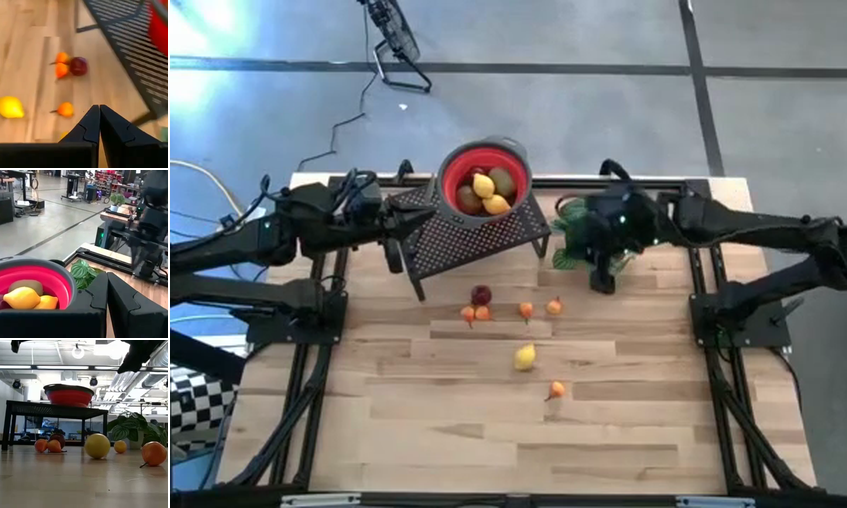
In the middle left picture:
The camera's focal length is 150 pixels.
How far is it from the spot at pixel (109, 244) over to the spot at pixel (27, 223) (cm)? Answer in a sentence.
The 3D distance between the spot at pixel (109, 244) and the spot at pixel (27, 223) comes to 211.8cm.
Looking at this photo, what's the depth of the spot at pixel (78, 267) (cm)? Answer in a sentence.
The spot at pixel (78, 267) sits 49.1cm from the camera.
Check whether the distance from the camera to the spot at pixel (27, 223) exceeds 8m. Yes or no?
no
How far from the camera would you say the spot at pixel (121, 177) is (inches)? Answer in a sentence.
The camera is separated from the spot at pixel (121, 177) by 196.3in.
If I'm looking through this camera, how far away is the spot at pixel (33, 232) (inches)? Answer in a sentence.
The range from the camera to the spot at pixel (33, 232) is 123.0in.
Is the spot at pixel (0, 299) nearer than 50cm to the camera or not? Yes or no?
yes
